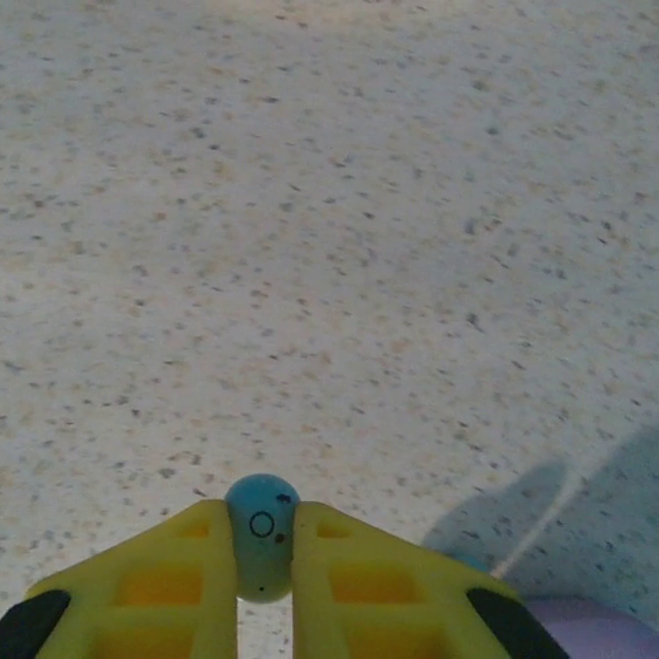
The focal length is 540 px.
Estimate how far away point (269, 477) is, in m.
0.10
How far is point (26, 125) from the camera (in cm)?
18.3
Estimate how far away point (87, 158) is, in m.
0.18
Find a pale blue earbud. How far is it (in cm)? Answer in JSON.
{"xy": [262, 501], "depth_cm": 8.9}
